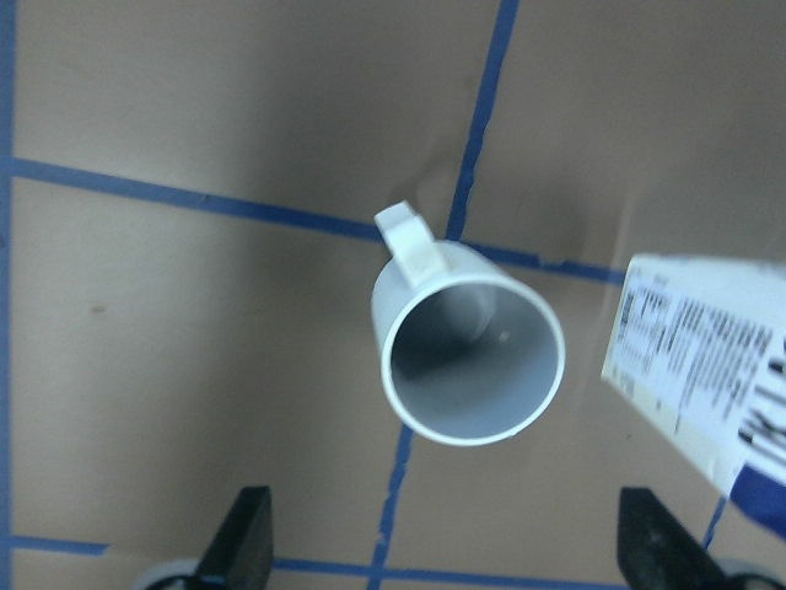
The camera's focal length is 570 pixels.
the cup seen at (470, 343) lateral displacement: 0.039 m right
the cup seen at (470, 343) distance along gripper axis: 0.231 m
